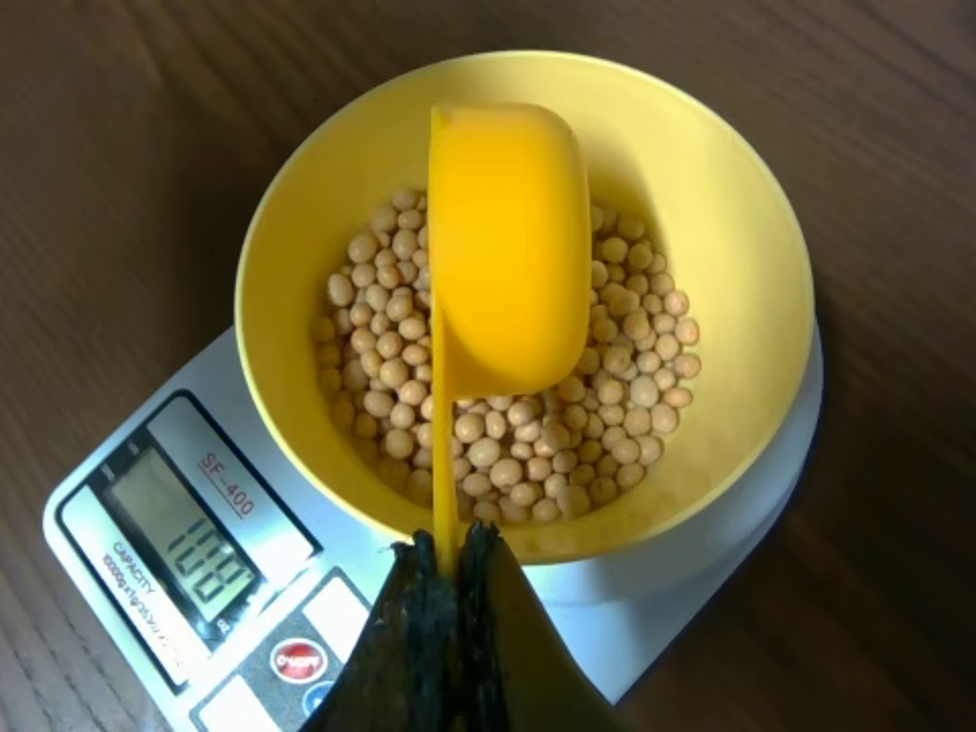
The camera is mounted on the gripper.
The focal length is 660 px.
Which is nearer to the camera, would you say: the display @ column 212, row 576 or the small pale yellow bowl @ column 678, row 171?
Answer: the small pale yellow bowl
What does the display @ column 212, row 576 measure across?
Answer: about 1.7 cm
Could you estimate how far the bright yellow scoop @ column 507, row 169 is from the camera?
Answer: about 12.0 cm
